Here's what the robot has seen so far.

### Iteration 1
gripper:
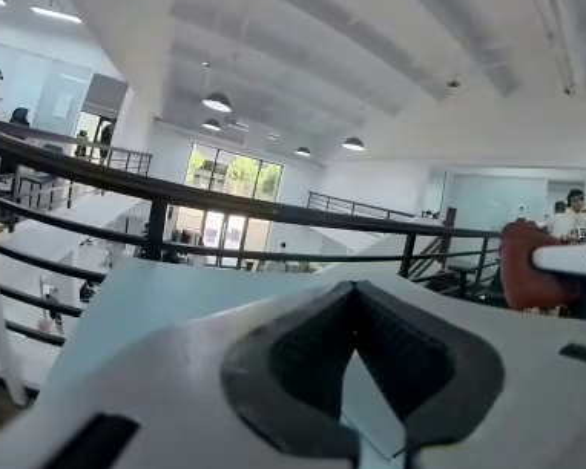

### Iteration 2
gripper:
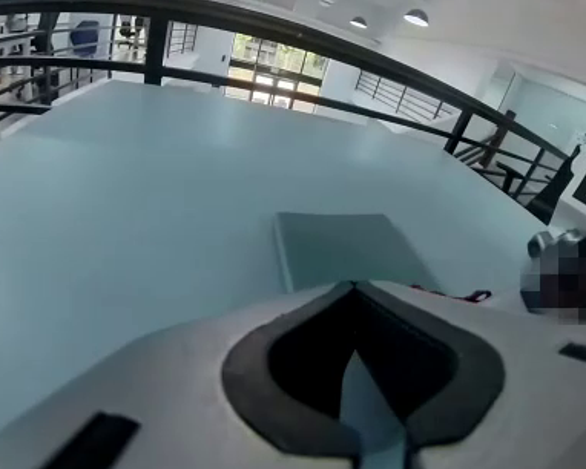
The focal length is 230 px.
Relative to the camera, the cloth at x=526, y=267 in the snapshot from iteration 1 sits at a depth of 0.5 ft.
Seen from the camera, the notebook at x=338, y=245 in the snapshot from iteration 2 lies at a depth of 0.8 ft.
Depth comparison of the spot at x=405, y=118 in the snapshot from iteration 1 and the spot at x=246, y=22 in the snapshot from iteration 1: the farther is the spot at x=405, y=118 in the snapshot from iteration 1.
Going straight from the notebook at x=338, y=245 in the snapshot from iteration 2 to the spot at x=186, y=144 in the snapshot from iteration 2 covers 1.0 ft.
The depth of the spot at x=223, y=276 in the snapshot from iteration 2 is 0.7 ft.
